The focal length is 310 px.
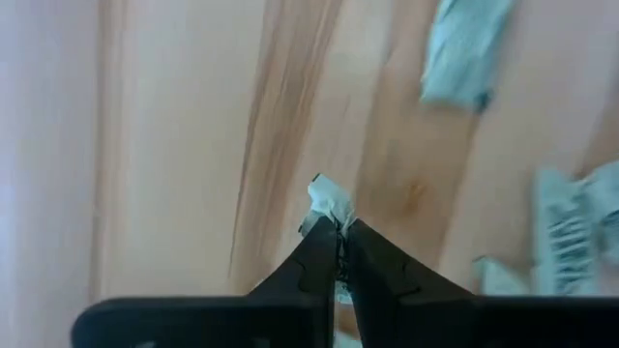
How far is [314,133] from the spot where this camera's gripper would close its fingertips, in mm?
37

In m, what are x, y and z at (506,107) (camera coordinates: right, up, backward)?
(0.072, 0.026, -0.116)

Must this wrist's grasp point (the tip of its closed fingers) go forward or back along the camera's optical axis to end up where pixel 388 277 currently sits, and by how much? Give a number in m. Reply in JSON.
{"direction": "back", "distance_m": 0.045}

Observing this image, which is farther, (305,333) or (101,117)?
(101,117)

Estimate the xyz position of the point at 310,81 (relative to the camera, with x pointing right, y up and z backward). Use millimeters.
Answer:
(0, 34, -113)

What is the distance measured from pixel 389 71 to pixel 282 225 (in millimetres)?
71

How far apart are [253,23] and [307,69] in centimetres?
2.4

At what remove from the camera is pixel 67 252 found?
0.413 ft

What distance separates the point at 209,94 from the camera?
0.11 meters

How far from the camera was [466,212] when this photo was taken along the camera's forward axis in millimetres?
125

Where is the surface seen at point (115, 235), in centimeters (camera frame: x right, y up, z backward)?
(-7.9, -2.4, -12.5)

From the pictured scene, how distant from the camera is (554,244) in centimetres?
12.3

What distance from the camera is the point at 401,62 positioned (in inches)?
4.40

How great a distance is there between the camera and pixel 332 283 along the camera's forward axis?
6.4 centimetres

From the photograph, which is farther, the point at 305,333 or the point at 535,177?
the point at 535,177

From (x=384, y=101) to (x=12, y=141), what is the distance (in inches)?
5.48

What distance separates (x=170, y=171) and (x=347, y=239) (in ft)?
0.24

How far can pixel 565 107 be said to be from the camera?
0.381 feet

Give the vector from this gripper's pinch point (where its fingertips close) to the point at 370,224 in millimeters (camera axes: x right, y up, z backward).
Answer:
(13, 0, -16)

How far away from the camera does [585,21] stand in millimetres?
110

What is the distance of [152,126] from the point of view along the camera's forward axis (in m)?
0.12

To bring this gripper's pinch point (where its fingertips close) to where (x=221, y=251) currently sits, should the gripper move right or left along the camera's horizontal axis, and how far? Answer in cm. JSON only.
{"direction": "left", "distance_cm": 4.7}

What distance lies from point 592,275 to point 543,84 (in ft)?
0.26

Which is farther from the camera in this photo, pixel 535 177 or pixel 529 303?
pixel 535 177

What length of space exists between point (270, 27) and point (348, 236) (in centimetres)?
7.6
